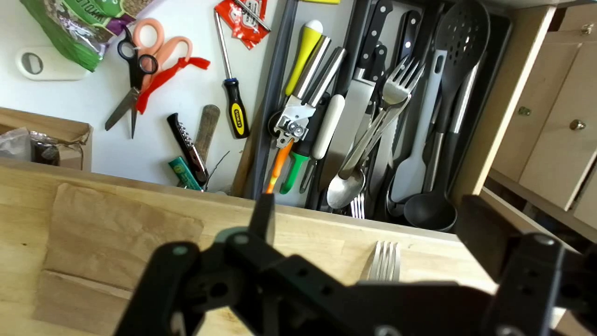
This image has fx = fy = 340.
Distance of the spot at (x=10, y=248) from the lens, in cm? Answer in JSON. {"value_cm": 41.7}
Which sits in front relative to the camera, the spot at (x=367, y=306) or the spot at (x=191, y=138)? Answer in JSON. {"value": "spot at (x=367, y=306)"}
In the actual world, the spot at (x=10, y=248) is how far from the spot at (x=562, y=264), in cm? Answer in JSON. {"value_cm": 53.8}
What's the range from the camera to the spot at (x=562, y=264), in cm? Answer in JSON. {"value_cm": 10.6}
